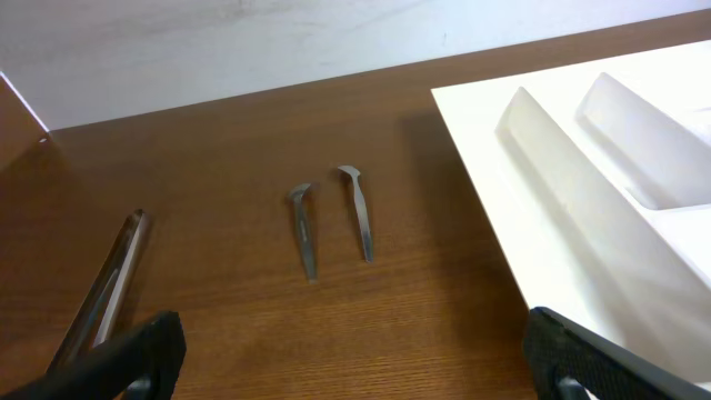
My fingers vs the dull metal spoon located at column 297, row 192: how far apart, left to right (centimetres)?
Left 6.2 centimetres
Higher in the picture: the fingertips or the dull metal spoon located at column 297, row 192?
The dull metal spoon located at column 297, row 192
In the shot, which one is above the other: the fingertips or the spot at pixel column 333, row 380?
The fingertips
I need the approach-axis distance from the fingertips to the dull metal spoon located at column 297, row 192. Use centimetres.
27.0 centimetres
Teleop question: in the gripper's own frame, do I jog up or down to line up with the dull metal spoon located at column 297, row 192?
Down
